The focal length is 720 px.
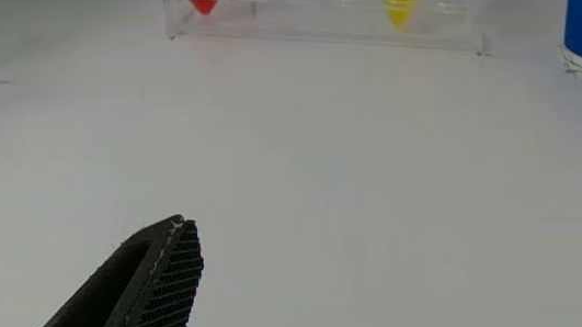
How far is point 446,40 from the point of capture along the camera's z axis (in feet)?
1.793

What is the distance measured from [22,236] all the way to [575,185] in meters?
0.284

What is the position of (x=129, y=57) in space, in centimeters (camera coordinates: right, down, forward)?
(-10.9, -7.1, 53.4)

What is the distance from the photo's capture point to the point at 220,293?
0.316 metres

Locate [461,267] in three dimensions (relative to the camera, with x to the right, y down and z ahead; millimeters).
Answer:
(80, 48, 325)

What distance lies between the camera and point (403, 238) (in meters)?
0.345

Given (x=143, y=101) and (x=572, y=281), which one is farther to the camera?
(x=143, y=101)

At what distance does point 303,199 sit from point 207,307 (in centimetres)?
9.0

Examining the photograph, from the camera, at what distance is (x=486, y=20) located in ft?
1.946

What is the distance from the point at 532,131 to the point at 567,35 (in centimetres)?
12.4

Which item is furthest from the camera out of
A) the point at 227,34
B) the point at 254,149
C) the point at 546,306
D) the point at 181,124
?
the point at 227,34

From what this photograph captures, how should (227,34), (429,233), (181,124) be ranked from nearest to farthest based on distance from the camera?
1. (429,233)
2. (181,124)
3. (227,34)

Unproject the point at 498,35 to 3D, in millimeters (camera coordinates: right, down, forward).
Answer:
(165, -101, 566)

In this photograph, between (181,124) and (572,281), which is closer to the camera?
(572,281)

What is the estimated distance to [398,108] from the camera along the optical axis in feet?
1.516

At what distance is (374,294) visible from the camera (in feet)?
1.020

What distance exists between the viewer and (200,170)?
403 millimetres

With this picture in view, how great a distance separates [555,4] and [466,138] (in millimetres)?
267

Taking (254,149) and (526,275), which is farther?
(254,149)

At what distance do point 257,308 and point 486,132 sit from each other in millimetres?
203

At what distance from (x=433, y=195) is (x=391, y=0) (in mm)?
208

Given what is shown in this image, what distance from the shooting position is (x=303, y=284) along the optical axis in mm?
319

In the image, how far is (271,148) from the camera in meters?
0.422
